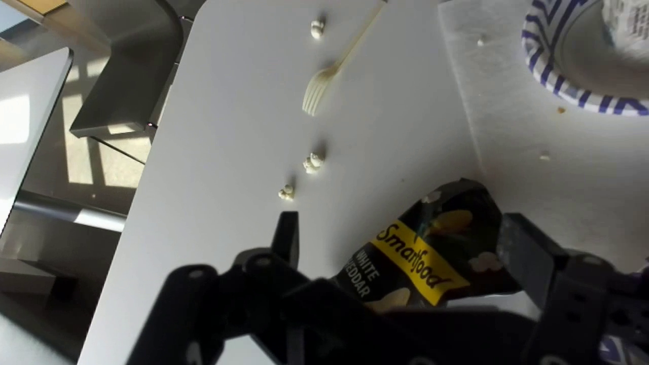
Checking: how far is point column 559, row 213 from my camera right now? 263 millimeters
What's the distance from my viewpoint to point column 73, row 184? 2205 millimeters
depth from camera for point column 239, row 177 458 millimeters
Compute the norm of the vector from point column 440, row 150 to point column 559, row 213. 105 millimeters
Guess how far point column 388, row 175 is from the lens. 350 millimeters
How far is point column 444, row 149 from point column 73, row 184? 2469 millimeters
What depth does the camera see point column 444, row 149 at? 329 millimeters
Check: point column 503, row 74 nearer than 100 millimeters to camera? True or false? false
